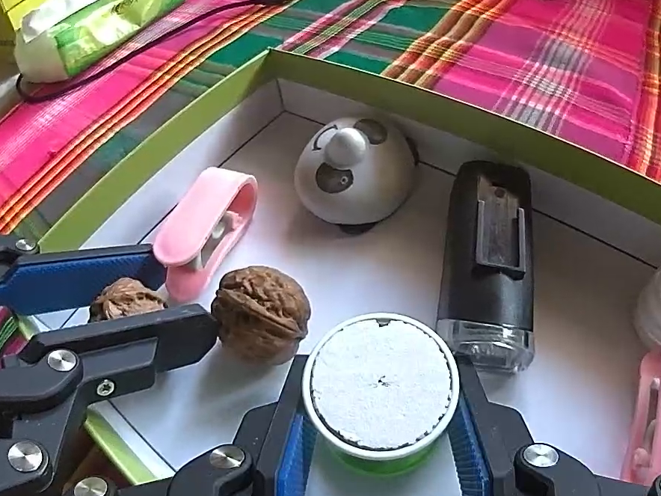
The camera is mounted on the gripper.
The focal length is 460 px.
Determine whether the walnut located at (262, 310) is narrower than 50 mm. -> yes
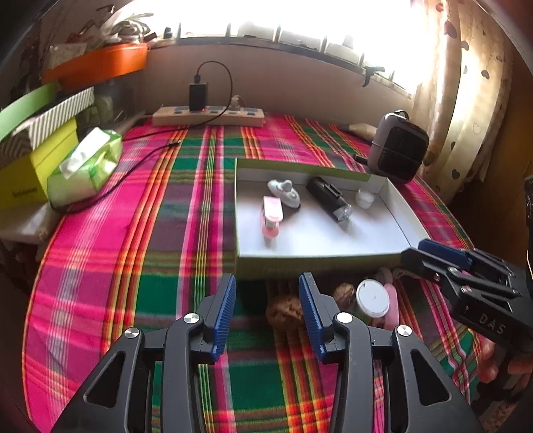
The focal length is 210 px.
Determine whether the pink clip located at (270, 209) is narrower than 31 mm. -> yes
